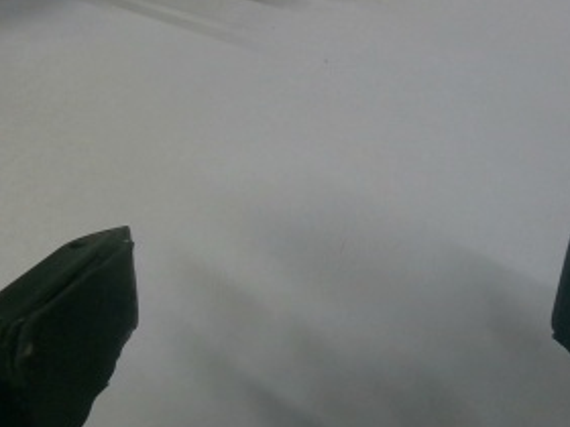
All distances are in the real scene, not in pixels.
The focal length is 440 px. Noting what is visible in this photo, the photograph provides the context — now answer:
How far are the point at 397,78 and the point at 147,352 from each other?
0.505 feet

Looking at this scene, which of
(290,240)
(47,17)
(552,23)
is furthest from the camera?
(47,17)

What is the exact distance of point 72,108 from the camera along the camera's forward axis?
21.6 cm

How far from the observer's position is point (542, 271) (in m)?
0.137

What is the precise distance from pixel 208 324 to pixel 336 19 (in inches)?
6.85

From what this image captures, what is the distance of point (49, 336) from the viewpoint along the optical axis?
0.204ft

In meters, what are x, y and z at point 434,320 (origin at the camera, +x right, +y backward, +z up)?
(0.045, -0.132, -0.032)

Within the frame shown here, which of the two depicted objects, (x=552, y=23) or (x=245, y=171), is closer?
(x=245, y=171)

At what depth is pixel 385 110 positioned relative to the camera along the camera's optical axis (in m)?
0.189

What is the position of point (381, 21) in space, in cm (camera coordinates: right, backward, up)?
(5.0, -22.8, 9.9)

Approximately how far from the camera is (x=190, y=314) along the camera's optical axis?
0.470 feet

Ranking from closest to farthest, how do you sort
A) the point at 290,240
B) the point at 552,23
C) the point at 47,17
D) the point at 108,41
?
1. the point at 290,240
2. the point at 552,23
3. the point at 108,41
4. the point at 47,17

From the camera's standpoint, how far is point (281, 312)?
0.459 feet

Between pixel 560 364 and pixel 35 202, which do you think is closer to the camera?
pixel 560 364

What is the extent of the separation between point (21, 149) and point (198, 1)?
0.132 m

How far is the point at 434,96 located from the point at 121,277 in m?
0.157

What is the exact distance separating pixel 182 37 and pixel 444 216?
171 mm

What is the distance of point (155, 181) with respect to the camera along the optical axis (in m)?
0.180

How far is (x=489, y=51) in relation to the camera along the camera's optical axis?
20.4 cm

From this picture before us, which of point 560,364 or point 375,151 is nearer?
point 560,364

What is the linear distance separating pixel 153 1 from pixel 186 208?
0.165 meters

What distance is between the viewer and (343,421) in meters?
0.118

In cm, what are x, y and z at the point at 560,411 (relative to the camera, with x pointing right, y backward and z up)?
(7.3, -11.2, -5.2)
